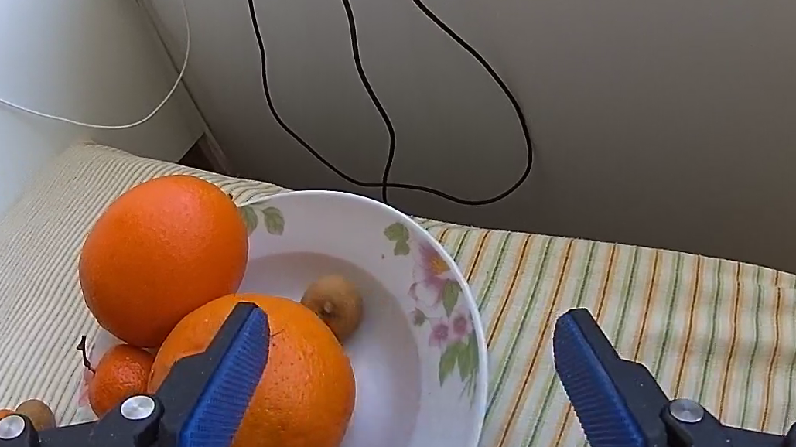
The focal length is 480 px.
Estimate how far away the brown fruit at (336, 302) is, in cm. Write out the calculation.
Actual size ≈ 2.5 cm
Edges: (314, 281), (359, 324)
Size in pixels = √((359 − 314)² + (324 − 281)²) = 62 px
Distance = focal length × actual size / size in pixels = 480 × 2.5 / 62 = 19.4 cm
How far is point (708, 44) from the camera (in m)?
0.241
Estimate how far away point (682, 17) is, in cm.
23.8
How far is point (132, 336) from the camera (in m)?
0.155
